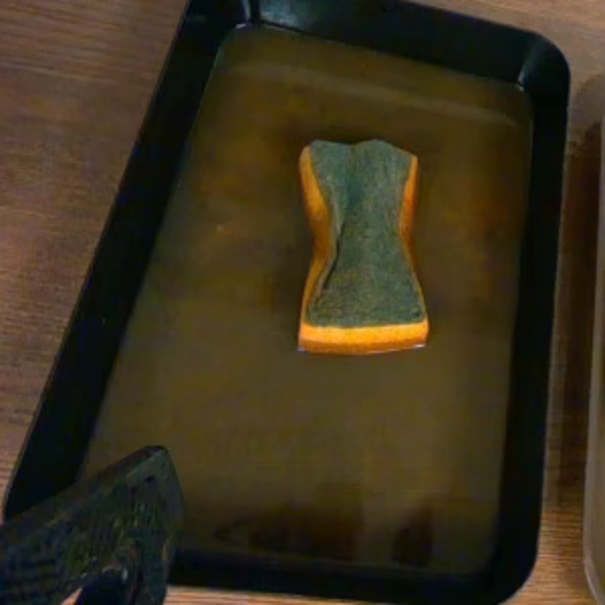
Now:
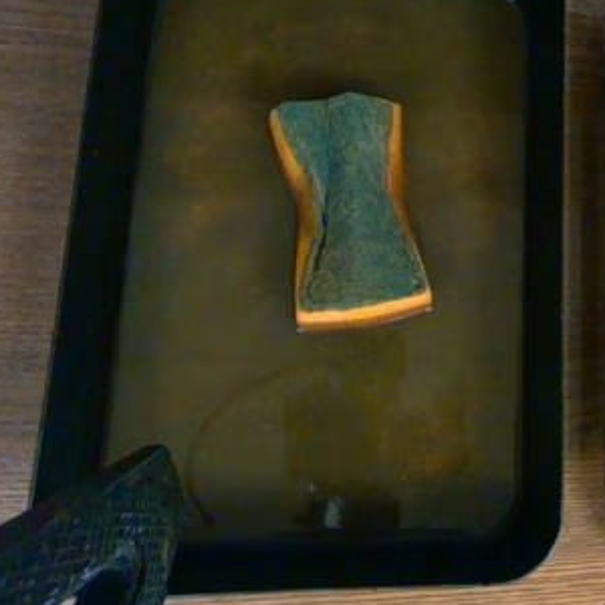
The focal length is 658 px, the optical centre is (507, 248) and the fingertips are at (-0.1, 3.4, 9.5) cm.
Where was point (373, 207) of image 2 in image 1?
[384, 239]
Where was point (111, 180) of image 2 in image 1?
[150, 191]
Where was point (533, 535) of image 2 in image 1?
[502, 571]
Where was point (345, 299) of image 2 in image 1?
[349, 317]
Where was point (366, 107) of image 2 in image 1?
[388, 153]
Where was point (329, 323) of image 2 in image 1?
[328, 346]
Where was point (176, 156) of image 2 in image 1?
[209, 183]
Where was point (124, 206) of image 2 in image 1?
[153, 221]
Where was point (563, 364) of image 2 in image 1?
[547, 414]
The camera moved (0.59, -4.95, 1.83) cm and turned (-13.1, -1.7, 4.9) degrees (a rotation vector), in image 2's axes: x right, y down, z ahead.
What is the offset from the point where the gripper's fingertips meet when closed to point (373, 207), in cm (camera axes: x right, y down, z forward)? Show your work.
In image 1: (384, 239)
Lens distortion: small
With the camera's turn undone = (384, 239) rotated by (13.1, 1.7, -4.9) degrees = (394, 96)
Shift in y = 96 − 207 = -111 px
Pixels from centre = 96 − 248 = -152 px
Depth = (focal length × move down − pixels from centre × move ahead) ÷ shift = (658 × (-4.95) − (-152) × 1.83) ÷ (-111) = (-3257.1 − (-278.16)) ÷ (-111) = -2978.94 ÷ (-111) = 26.8 cm
Right of the camera = (x − centre x) × depth ÷ focal length = (373 − 507) × 26.8 ÷ 658 = -5.5 cm
Down from the camera = (y − centre y) × depth ÷ focal length = (207 − 248) × 26.8 ÷ 658 = -1.7 cm
Offset = (right, down, depth) − fingertips = (-5.5, -1.7, 26.8) − (-0.1, 3.4, 9.5) = (-5.4, -5.1, 17.3) cm
Would the fingertips close on that exact spot? no
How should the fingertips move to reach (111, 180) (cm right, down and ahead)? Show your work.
In image 1: (150, 191)
Lens distortion: small
With the camera's turn undone = (150, 191) rotated by (13.1, 1.7, -4.9) degrees = (151, 67)
Shift in y = 67 − 180 = -113 px
Pixels from centre = 67 − 248 = -181 px
Depth = (focal length × move down − pixels from centre × move ahead) ÷ shift = (658 × (-4.95) − (-181) × 1.83) ÷ (-113) = (-3257.1 − (-331.23)) ÷ (-113) = -2925.87 ÷ (-113) = 25.9 cm
Right of the camera ≈ -15.8 cm
Down from the camera ≈ -2.7 cm
Offset = (right, down, depth) − fingertips = (-15.8, -2.7, 25.9) − (-0.1, 3.4, 9.5) = (-15.7, -6.1, 16.4) cm
Would the fingertips close on that exact spot? no
